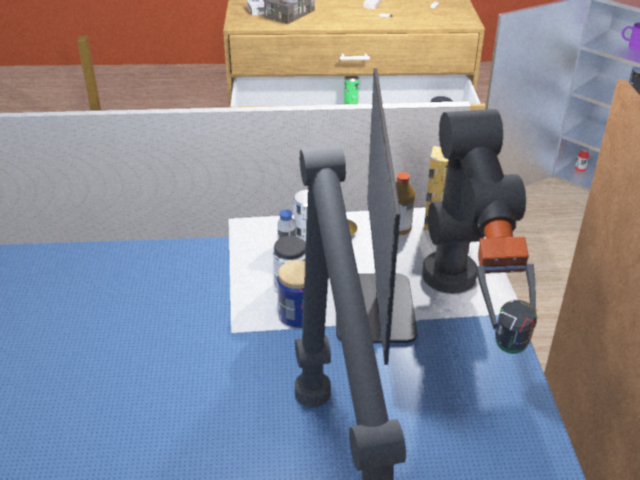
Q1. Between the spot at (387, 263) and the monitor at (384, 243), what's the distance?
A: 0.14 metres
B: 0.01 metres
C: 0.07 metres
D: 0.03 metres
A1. C: 0.07 metres

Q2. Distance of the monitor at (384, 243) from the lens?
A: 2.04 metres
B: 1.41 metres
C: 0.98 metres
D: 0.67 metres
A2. B: 1.41 metres

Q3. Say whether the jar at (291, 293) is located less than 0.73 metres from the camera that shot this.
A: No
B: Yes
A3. A: No

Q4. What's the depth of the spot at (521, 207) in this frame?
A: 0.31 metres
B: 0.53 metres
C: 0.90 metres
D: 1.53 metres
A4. D: 1.53 metres

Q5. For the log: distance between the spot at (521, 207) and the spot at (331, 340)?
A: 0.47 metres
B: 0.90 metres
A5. A: 0.47 metres

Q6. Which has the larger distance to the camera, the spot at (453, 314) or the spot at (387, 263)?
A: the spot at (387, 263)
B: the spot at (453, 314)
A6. B: the spot at (453, 314)

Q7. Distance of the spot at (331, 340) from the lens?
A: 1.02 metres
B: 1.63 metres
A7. B: 1.63 metres

